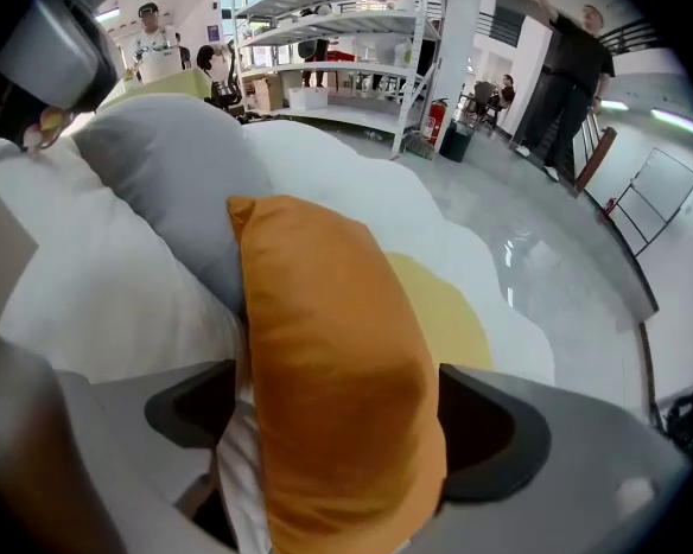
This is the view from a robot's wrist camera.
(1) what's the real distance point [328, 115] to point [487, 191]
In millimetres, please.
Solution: 1391 mm.
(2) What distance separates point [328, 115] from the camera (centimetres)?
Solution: 121 cm.
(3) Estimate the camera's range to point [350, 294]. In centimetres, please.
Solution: 12 cm.
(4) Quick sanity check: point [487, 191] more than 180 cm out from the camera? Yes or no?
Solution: No.
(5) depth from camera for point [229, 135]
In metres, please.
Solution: 0.17 m.
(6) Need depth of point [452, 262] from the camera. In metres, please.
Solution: 0.32 m.
